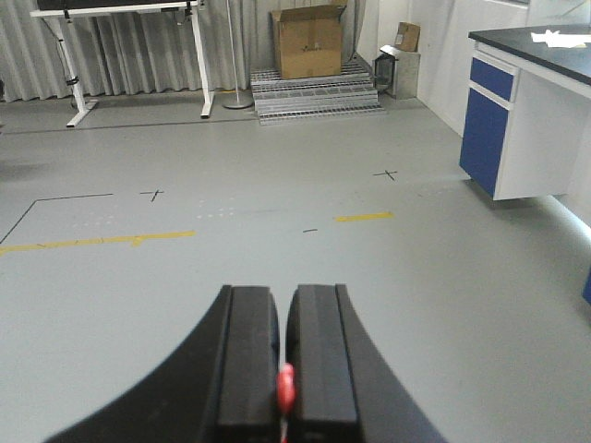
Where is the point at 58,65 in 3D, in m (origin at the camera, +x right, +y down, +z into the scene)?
(-1.931, -1.158, 3.917)

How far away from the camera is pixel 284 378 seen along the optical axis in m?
0.09

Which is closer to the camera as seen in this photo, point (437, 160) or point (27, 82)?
point (437, 160)

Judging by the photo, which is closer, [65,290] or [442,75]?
[65,290]

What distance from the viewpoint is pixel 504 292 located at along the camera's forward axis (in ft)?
5.34

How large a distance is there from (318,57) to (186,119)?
44.00 inches

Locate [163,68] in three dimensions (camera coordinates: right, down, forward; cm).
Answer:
(-104.8, -114.3, 396.0)

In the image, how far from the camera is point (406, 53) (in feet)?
11.50

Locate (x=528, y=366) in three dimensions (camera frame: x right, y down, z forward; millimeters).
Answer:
(716, 490, 1348)

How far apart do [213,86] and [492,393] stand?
344.4cm

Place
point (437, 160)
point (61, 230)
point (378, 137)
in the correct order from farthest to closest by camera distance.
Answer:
point (378, 137), point (437, 160), point (61, 230)

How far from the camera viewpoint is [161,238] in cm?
204.6

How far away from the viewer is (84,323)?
160.2 centimetres

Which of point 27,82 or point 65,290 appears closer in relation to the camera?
point 65,290

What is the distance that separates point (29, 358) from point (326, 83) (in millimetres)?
2795

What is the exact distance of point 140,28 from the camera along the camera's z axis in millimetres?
3785

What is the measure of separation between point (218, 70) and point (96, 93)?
109.4 centimetres

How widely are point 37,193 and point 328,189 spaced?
1587 mm

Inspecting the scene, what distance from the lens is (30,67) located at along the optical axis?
3.92m

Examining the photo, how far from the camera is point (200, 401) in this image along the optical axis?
0.08m

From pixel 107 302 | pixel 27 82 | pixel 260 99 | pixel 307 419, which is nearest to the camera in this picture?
pixel 307 419

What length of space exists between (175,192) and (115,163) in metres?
0.61

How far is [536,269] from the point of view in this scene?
1734 mm
